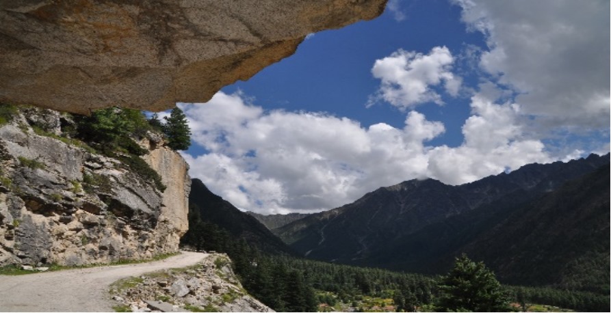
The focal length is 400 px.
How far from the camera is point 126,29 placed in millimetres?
6250

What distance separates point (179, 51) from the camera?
6.83 meters

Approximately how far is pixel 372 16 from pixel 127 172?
2783 cm

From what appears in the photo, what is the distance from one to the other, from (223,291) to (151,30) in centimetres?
2219

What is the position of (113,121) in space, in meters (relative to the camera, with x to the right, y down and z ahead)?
(-15.36, -2.77, 32.28)

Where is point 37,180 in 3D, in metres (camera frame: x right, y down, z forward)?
(-13.96, 1.23, 21.00)

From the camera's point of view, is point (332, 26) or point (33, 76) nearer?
point (332, 26)

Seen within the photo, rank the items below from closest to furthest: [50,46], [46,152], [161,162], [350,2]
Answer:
[350,2], [50,46], [46,152], [161,162]

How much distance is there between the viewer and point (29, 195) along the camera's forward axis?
790 inches

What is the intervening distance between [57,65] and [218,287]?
2087 cm

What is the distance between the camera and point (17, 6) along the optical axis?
581 centimetres

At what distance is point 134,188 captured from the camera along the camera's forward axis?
29.6m

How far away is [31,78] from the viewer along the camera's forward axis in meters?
7.98

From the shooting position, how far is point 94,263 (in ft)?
78.5

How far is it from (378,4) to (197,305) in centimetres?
1808

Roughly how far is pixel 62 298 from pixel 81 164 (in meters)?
13.7

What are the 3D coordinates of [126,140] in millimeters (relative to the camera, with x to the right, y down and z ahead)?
(-15221, -1370, 34312)

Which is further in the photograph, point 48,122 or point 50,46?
point 48,122

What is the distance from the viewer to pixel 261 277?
5441 centimetres

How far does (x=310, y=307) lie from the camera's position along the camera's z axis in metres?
65.6

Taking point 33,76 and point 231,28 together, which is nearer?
point 231,28

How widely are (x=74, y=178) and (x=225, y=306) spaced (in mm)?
11957

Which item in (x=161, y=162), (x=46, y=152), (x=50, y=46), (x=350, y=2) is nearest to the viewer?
(x=350, y=2)
